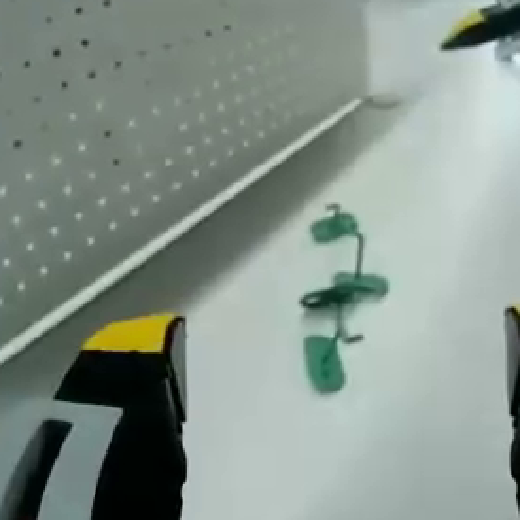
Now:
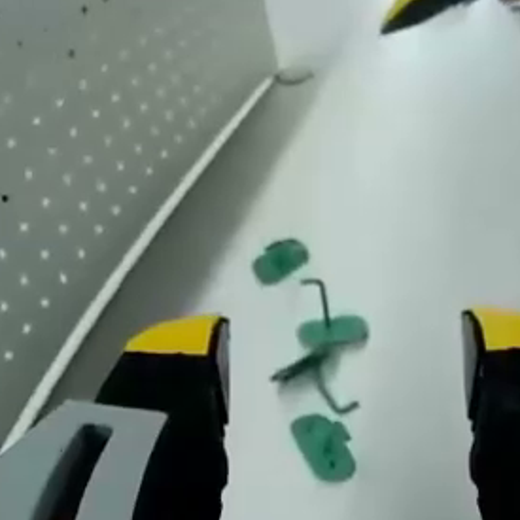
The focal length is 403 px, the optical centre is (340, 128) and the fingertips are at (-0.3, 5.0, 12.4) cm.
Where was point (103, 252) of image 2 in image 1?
[173, 205]
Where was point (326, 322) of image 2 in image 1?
[356, 275]
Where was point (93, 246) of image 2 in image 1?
[166, 198]
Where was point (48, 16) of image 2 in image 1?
[159, 9]
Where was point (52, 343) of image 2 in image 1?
[107, 261]
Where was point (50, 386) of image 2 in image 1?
[92, 294]
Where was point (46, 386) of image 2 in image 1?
[89, 293]
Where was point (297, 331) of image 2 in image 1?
[332, 276]
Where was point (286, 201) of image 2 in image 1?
[348, 194]
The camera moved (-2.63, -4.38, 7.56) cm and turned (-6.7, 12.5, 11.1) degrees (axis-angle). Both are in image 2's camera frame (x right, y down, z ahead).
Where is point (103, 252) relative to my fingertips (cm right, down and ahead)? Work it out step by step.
In image 1: (173, 205)
Lens distortion: too large to triangulate
Depth: about 27.3 cm
Right of the camera: about -19.2 cm
Down from the camera: about 10.0 cm
From the fingertips = (right, down, depth) - fingertips = (-19.2, 10.0, 27.3) - (-0.3, 5.0, 12.4) = (-18.9, 5.0, 14.9) cm
Between the fingers? no
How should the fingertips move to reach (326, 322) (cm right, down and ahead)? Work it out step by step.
In image 1: (356, 275)
Lens distortion: too large to triangulate
Depth: about 23.9 cm
Right of the camera: about -0.9 cm
Down from the camera: about 12.5 cm
From the fingertips = (right, down, depth) - fingertips = (-0.9, 12.5, 23.9) - (-0.3, 5.0, 12.4) = (-0.6, 7.5, 11.5) cm
Between the fingers? no
